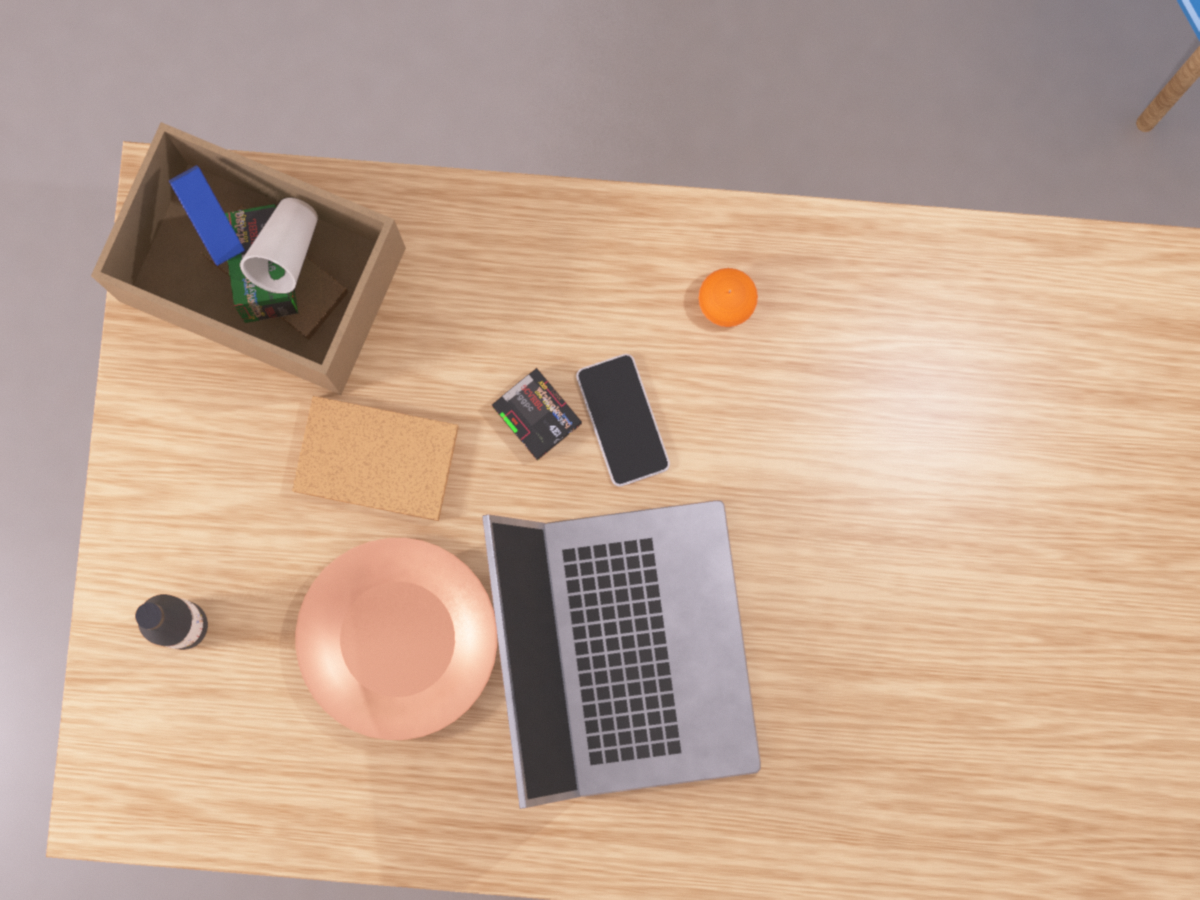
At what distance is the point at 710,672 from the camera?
116.82 inches

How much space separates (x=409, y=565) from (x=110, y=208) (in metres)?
1.015

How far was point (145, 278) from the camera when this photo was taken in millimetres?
3035

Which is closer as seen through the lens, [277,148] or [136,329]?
[136,329]

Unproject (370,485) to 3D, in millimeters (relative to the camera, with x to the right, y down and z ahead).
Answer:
(-280, 43, 2987)

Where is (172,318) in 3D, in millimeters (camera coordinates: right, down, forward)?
(-516, -159, 2959)

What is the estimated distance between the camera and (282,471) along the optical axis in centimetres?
300.9

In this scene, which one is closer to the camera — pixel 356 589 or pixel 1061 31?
pixel 356 589

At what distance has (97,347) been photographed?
12.067 ft

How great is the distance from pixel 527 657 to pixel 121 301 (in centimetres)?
68.2

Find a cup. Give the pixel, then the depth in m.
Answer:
(281,246), 2.873 m

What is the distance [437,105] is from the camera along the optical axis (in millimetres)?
3721

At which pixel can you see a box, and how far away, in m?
(375, 458), 2.991 m

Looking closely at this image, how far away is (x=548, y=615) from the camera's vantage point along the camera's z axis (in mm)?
2944

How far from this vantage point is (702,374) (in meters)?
3.022

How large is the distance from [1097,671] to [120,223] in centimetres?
128.7

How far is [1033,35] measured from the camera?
3.731m

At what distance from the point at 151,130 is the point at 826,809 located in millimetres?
1525
